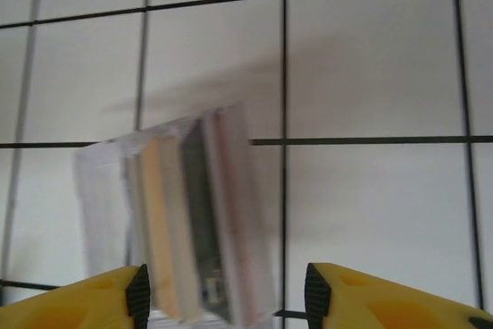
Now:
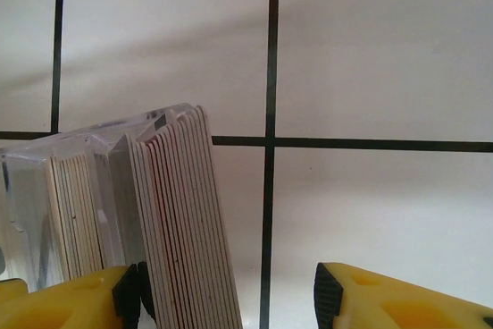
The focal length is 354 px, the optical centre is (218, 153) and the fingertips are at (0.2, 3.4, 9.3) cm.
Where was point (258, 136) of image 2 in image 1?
[275, 138]
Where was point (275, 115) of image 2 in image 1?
[286, 124]
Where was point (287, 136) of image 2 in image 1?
[295, 137]
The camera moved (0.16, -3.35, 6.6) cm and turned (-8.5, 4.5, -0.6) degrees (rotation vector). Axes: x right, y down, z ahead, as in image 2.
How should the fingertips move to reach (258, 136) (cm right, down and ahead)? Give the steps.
Match in image 1: (275, 138)
Lens distortion: small
Without the rotation = (275, 138) rotated by (8.5, -4.5, 0.6) degrees = (248, 86)
Parallax in y = 86 - 136 = -50 px
Pixels from centre = 86 - 153 = -67 px
Depth = (focal length * move down - pixels from centre * move ahead) / parallax = (354 * (-3.35) - (-67) * 6.6) / (-50) = (-1185.9 - (-442.2)) / (-50) = -743.7 / (-50) = 14.9 cm
Right of the camera = (x - centre x) * depth / focal length = (258 - 218) * 14.9 / 354 = 1.7 cm
Down from the camera = (y - centre y) * depth / focal length = (136 - 153) * 14.9 / 354 = -0.7 cm
Offset = (right, down, depth) - fingertips = (1.7, -0.7, 14.9) - (0.2, 3.4, 9.3) = (1.5, -4.1, 5.6) cm
Between the fingers? no
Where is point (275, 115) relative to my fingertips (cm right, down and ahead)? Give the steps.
Match in image 1: (286, 124)
Lens distortion: small
Without the rotation = (286, 124) rotated by (8.5, -4.5, 0.6) degrees = (259, 71)
Parallax in y = 71 - 115 = -44 px
Pixels from centre = 71 - 153 = -82 px
Depth = (focal length * move down - pixels from centre * move ahead) / parallax = (354 * (-3.35) - (-82) * 6.6) / (-44) = (-1185.9 - (-541.2)) / (-44) = -644.7 / (-44) = 14.7 cm
Right of the camera = (x - centre x) * depth / focal length = (275 - 218) * 14.7 / 354 = 2.4 cm
Down from the camera = (y - centre y) * depth / focal length = (115 - 153) * 14.7 / 354 = -1.6 cm
Offset = (right, down, depth) - fingertips = (2.4, -1.6, 14.7) - (0.2, 3.4, 9.3) = (2.2, -5.0, 5.4) cm
Between the fingers? no
